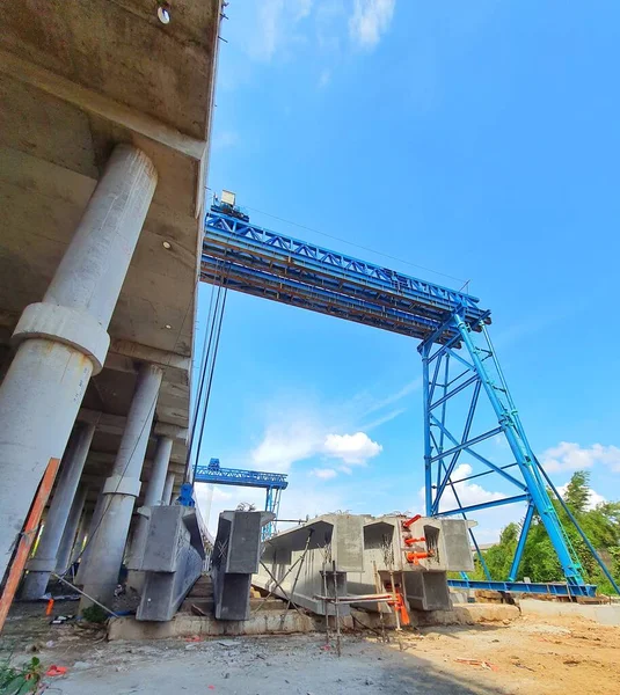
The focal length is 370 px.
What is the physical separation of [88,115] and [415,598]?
940cm

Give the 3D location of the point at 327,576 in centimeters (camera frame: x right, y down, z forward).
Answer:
(30, 398, 651)

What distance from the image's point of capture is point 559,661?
479cm

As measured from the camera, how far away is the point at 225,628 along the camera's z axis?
5934 mm

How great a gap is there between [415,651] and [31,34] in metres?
8.87

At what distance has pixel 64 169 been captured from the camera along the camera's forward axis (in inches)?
213

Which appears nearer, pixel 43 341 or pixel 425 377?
pixel 43 341

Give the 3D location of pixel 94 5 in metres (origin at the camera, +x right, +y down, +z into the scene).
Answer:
(-2.15, -3.41, 3.74)

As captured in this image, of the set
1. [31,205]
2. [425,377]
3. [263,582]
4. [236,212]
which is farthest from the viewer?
[425,377]

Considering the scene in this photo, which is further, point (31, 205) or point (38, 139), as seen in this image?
point (31, 205)

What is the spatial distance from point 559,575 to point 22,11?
847 inches

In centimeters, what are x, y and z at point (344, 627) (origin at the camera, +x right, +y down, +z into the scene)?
(60, 482, 646)

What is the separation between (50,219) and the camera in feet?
20.9

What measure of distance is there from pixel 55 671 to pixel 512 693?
4683 millimetres

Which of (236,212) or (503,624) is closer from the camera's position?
(503,624)

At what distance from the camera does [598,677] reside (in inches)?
165

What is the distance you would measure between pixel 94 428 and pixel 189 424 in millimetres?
3649

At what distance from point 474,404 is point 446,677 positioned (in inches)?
456

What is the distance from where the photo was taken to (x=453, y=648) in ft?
17.9

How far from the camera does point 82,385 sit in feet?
11.6

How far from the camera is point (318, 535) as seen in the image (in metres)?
7.34

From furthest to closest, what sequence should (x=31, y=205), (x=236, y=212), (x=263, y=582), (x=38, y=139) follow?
(x=236, y=212)
(x=263, y=582)
(x=31, y=205)
(x=38, y=139)

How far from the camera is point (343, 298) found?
1536cm
